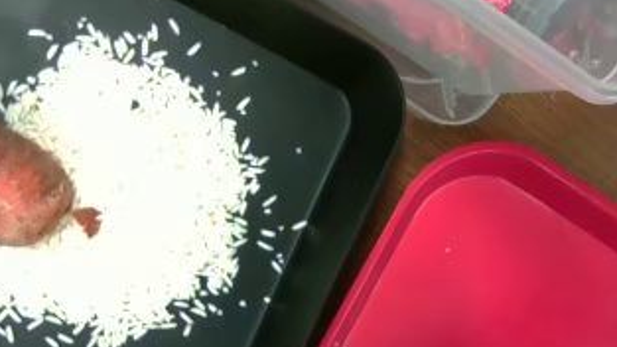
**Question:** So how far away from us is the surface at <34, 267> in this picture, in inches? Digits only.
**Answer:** 9.8

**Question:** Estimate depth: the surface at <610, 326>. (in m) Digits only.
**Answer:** 0.295

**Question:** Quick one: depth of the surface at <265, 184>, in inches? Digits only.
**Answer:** 10.4

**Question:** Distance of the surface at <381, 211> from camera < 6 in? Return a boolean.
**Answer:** False

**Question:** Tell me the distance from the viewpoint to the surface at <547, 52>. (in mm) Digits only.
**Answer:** 175

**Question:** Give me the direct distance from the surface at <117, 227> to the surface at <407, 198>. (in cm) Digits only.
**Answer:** 11.5

